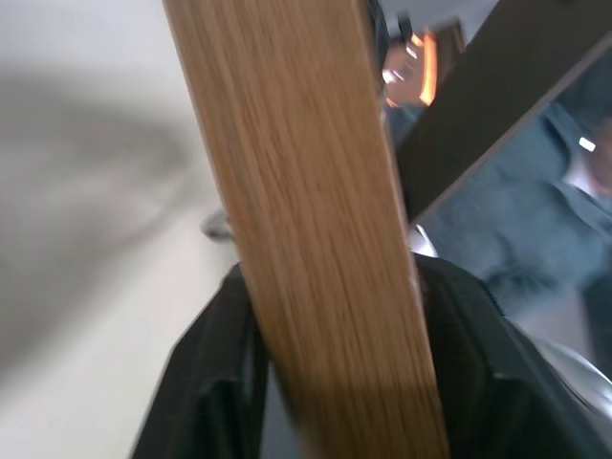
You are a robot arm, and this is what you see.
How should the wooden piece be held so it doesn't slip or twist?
Firmly, by its flat opposite sides.

Measure the light-wood rail seen at <306, 220> to pixel <202, 45>, straight line.
approximately 3.6 centimeters

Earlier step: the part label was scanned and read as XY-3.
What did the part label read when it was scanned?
XY-3

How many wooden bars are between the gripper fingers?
There is one wooden bar between the fingers.

Is the light-wood rail seen at <306, 220> at less than 3 centimeters from the camera? Write 1 for yes and 0 for no.
0

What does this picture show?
A brown wooden bar is held close to the camera between dark gripper fingers, with a pale surface on the left and blurry dark blue-grey fabric on the right.

